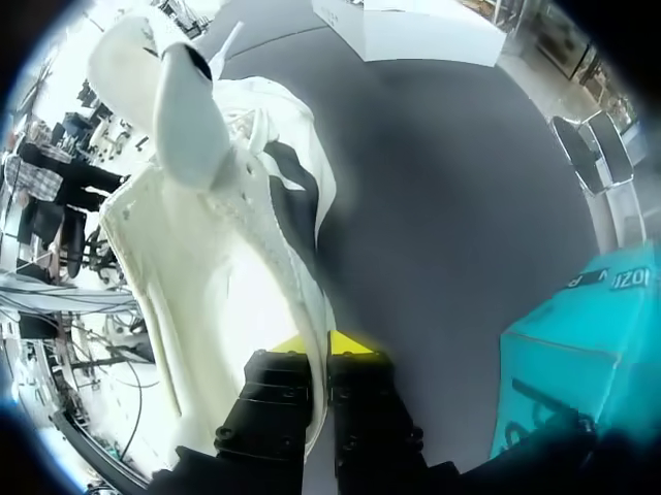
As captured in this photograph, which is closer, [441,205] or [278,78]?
[441,205]

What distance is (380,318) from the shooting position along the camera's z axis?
0.616 ft

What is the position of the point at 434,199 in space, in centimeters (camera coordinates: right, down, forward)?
(11.1, -5.1, 19.5)

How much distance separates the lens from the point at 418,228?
19.4 centimetres

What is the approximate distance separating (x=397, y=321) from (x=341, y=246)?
8.7cm

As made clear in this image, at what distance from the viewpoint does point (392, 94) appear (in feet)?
0.730

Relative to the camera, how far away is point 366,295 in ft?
0.633

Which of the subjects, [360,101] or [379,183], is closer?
[379,183]

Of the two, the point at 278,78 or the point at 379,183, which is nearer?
the point at 379,183

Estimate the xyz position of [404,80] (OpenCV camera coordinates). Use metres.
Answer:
(0.115, -0.240, 0.224)

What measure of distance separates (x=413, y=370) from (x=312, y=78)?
1.275ft

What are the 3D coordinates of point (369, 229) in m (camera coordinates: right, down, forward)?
(0.043, -0.019, 0.201)

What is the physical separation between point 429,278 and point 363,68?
305 mm

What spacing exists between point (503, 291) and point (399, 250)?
0.130 m

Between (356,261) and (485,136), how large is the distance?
0.239 metres

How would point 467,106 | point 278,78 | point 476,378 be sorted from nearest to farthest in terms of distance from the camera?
1. point 476,378
2. point 467,106
3. point 278,78

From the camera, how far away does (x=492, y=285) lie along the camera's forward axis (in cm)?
17.2

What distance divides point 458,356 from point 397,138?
240 mm

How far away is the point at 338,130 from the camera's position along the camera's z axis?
224 millimetres

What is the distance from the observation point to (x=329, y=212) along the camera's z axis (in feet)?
0.689

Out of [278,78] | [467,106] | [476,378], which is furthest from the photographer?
[278,78]

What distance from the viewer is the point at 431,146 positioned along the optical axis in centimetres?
20.4

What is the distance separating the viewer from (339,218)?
0.207m
